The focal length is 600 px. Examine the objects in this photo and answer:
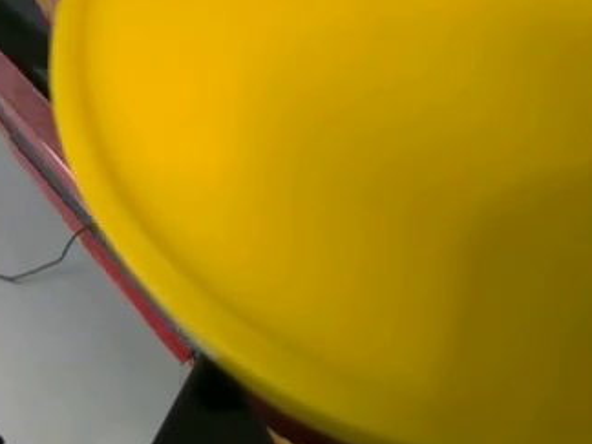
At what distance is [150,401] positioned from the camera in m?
1.26

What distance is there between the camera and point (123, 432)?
124.6 centimetres

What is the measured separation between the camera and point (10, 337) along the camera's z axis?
1.44 meters

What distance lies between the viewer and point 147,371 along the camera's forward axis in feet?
4.25

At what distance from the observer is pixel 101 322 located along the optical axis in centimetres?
139.1

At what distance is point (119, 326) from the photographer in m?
1.37

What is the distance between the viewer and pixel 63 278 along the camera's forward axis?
1.48 m
